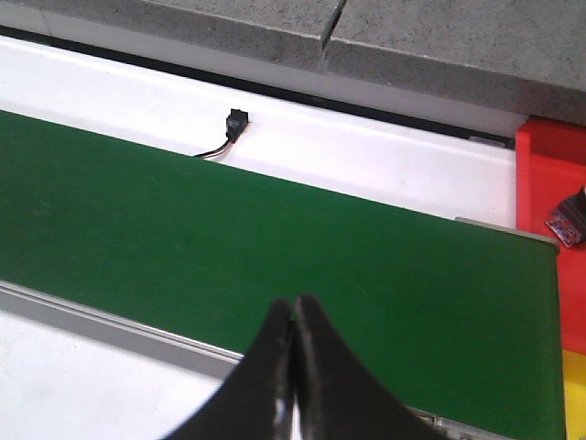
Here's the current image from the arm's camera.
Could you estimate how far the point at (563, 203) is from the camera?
About 407 mm.
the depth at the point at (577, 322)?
About 377 mm.
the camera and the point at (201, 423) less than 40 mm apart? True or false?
False.
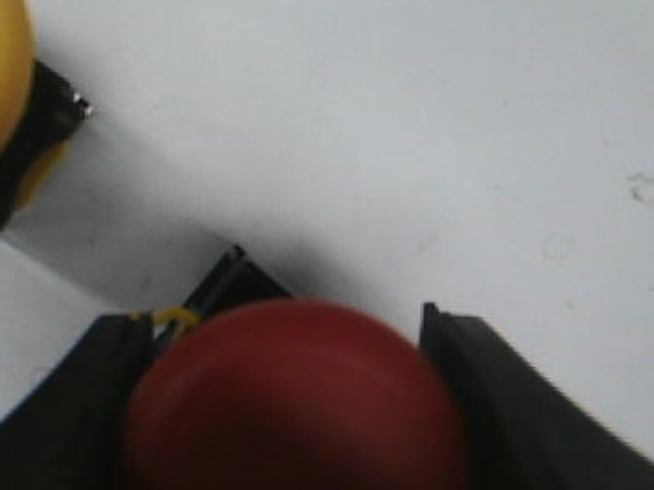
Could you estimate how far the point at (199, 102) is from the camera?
About 175 mm.
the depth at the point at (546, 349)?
About 191 mm.
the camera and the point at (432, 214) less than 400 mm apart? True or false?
True.
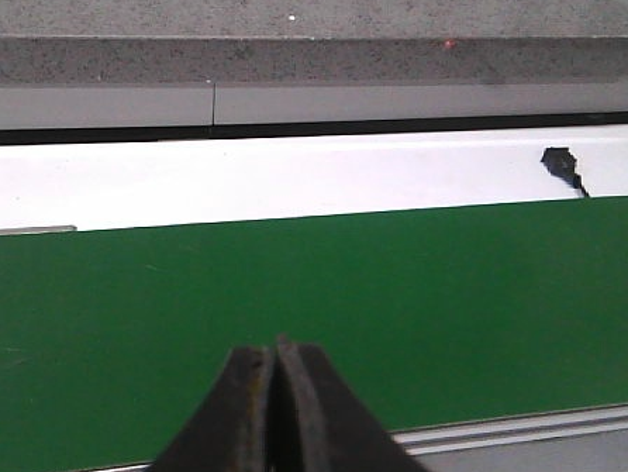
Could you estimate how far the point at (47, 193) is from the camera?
About 512 mm.
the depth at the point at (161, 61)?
About 524 mm.
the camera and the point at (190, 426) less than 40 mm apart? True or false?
False.
